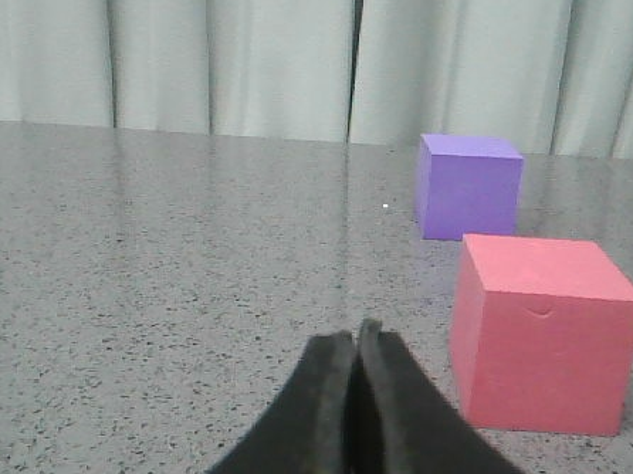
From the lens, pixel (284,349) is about 32.5 cm away.
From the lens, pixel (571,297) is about 25.1 cm away.
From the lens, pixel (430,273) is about 41.3 cm away.
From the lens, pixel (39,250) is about 42.4 cm away.
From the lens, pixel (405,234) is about 47.2 cm away.
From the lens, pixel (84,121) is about 72.5 cm away.
